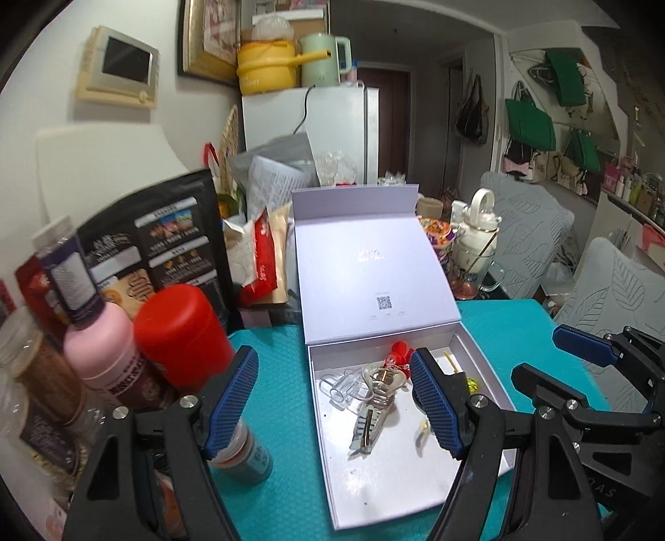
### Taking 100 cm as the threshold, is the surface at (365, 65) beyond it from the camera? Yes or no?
yes

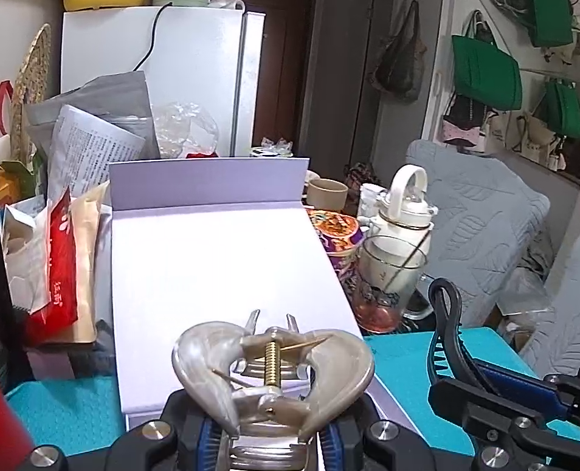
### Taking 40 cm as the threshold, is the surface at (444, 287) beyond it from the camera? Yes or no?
no

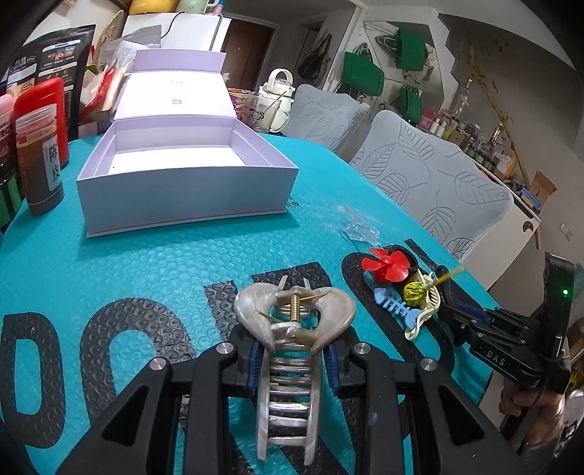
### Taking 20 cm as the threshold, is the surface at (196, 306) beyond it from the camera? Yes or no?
no

